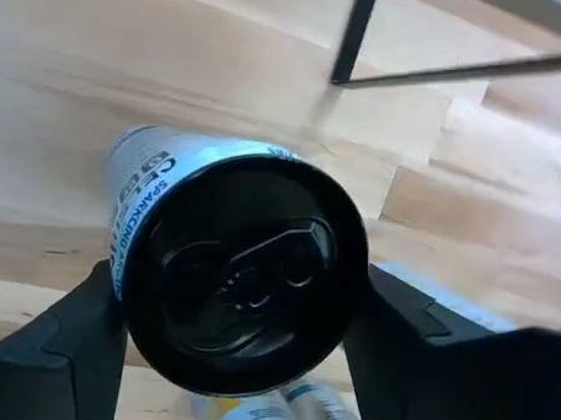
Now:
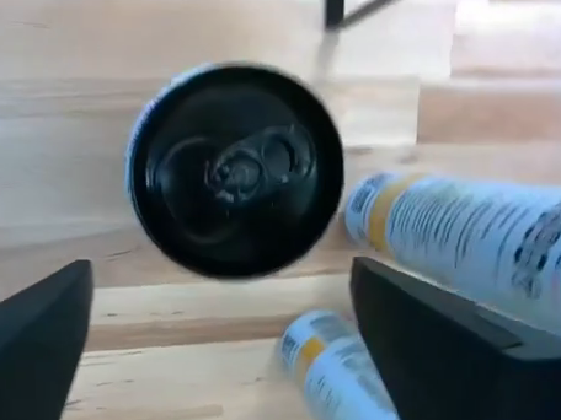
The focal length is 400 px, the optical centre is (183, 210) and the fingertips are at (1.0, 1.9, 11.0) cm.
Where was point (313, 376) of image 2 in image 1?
out of view
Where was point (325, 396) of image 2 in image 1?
out of view
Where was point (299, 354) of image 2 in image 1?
[212, 401]
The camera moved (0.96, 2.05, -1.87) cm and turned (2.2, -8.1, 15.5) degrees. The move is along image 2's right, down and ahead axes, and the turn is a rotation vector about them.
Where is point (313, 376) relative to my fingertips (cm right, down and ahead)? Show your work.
Match in image 1: out of view, so can't triangulate
Depth by eye ≈ 22.8 cm
Right of the camera = (x - centre x) × depth / focal length = (313 - 183) × 22.8 / 400 = 7.4 cm
Down from the camera = (y - centre y) × depth / focal length = (376 - 210) × 22.8 / 400 = 9.5 cm
Offset = (right, down, depth) - fingertips = (7.4, 9.5, 22.8) - (1.0, 1.9, 11.0) = (6.4, 7.6, 11.8) cm
Between the fingers? no
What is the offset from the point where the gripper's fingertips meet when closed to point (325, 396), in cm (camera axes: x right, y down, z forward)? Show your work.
Match in image 1: out of view, so can't triangulate
Depth by eye ≈ 21.3 cm
Right of the camera = (x - centre x) × depth / focal length = (325 - 183) × 21.3 / 400 = 7.6 cm
Down from the camera = (y - centre y) × depth / focal length = (396 - 210) × 21.3 / 400 = 9.9 cm
Offset = (right, down, depth) - fingertips = (7.6, 9.9, 21.3) - (1.0, 1.9, 11.0) = (6.6, 8.0, 10.3) cm
Between the fingers? no
